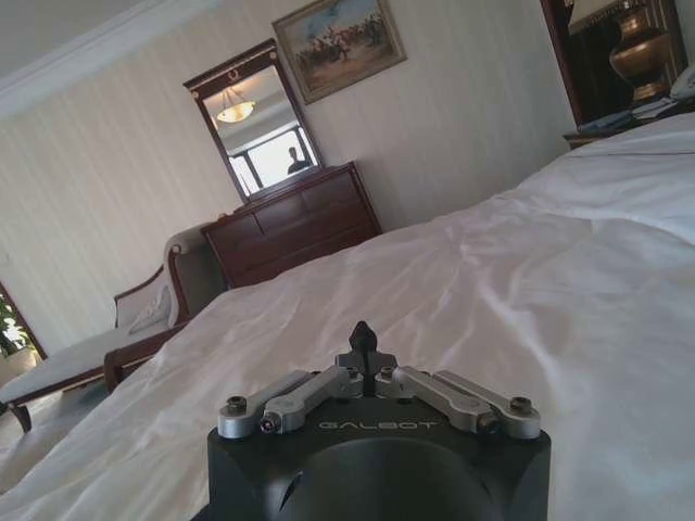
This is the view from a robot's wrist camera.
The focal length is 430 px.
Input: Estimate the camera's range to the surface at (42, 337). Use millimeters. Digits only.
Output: 3737
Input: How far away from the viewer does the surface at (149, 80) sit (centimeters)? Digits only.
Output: 314.4
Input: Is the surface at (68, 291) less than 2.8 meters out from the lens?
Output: no
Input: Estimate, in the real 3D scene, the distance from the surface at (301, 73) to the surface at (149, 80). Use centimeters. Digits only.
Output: 114.6
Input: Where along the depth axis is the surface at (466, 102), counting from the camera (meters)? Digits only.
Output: 3.022
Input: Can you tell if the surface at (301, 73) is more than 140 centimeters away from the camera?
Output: yes
